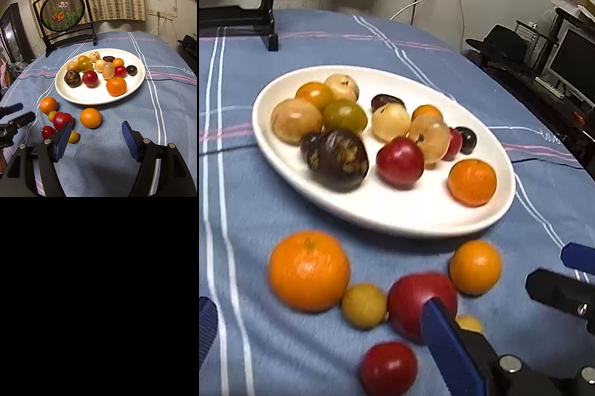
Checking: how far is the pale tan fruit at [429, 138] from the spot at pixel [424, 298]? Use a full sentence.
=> The distance from the pale tan fruit at [429, 138] to the spot at pixel [424, 298] is 6 in.
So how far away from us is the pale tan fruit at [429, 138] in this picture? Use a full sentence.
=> Judging by eye, the pale tan fruit at [429, 138] is 11 in from the camera.
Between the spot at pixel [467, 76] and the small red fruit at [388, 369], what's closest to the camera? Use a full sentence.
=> Checking the spot at pixel [467, 76] against the small red fruit at [388, 369], the one with less depth is the small red fruit at [388, 369].
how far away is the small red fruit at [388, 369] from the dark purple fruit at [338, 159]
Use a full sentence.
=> Measured in 3D, the distance from the dark purple fruit at [338, 159] to the small red fruit at [388, 369] is 6 in.
